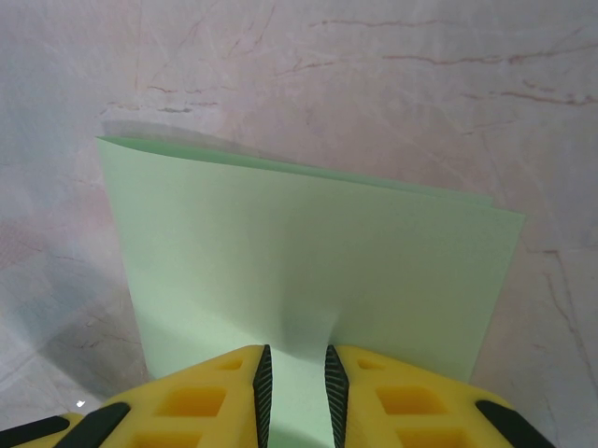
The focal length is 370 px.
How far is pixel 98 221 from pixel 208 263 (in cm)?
4.6

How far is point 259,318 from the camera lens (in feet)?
0.323

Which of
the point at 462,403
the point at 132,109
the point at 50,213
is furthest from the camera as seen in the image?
the point at 50,213

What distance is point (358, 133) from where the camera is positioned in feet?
0.221

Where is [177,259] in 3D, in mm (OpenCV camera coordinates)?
(-33, 10, 104)

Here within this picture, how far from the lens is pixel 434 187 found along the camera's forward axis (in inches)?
2.55

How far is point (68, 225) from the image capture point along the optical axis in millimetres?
128

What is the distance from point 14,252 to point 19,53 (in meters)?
0.091

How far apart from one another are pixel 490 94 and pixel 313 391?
8.3cm

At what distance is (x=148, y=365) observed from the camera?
14.0 centimetres

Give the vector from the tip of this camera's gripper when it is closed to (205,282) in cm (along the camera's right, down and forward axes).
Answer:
(-2.7, -1.9, 1.0)

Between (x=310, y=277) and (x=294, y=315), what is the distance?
1.3 cm

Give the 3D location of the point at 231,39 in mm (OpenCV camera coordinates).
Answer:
(-12, -37, 72)

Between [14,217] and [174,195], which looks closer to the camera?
[174,195]

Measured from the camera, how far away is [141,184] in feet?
0.325

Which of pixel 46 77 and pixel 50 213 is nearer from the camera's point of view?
pixel 46 77

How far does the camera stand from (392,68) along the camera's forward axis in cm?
6.1

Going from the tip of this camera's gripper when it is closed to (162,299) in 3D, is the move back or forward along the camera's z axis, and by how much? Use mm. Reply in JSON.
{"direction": "forward", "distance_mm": 24}

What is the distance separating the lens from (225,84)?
0.077 meters

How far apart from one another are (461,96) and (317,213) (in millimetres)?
34

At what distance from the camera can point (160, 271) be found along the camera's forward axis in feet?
0.364

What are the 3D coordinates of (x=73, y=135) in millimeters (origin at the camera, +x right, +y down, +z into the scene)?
(-65, -26, 107)

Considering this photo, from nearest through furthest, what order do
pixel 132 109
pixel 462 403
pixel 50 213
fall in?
pixel 462 403 → pixel 132 109 → pixel 50 213

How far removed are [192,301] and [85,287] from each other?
57 millimetres

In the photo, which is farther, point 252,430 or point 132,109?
point 132,109

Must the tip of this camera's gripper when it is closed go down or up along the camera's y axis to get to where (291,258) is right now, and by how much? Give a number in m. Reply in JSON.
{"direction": "up", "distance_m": 0.028}

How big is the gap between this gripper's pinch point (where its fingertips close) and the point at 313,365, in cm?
0.5
